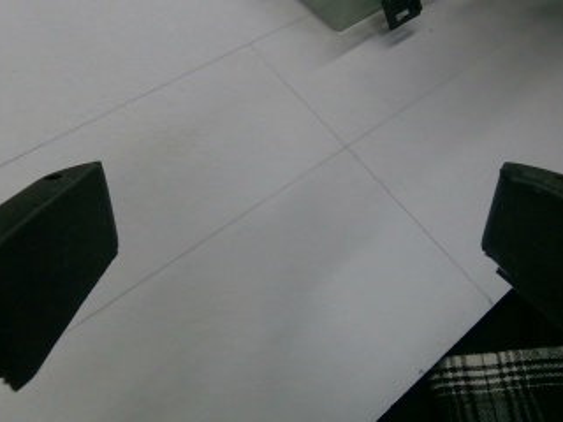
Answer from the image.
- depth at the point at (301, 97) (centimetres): 23
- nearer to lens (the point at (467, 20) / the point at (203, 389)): point at (203, 389)
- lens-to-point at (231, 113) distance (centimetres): 22
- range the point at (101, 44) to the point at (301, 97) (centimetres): 13
